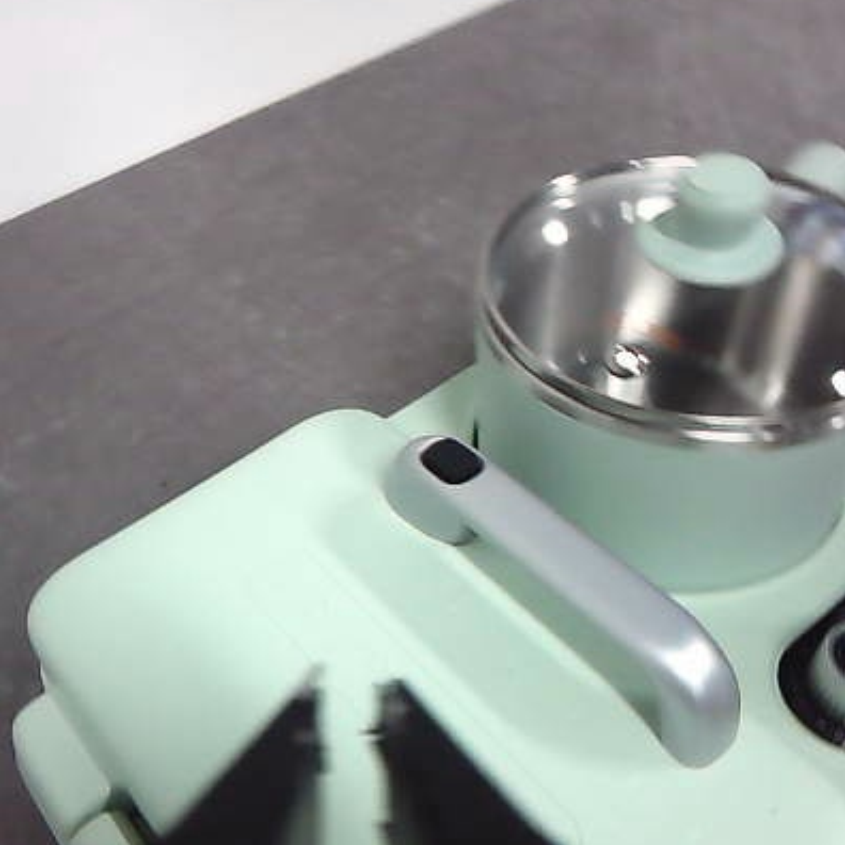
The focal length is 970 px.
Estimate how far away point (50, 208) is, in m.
0.69
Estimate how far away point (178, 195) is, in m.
0.69
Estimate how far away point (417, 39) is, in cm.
81.9
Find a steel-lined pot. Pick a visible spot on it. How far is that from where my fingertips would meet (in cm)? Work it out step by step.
Where the fingertips would meet: at (361, 714), depth ≈ 12.3 cm
Steel-lined pot: at (671, 417), depth ≈ 31.1 cm
Forward = object depth - fingertip depth = 31.1 - 12.3 = 18.8 cm
Right of the fingertips ≈ 10.1 cm
Down from the fingertips ≈ -5.0 cm
Straight-line distance = sqrt(forward^2 + right^2 + down^2) = sqrt(18.8^2 + 10.1^2 + (-5.0)^2) = 21.9 cm
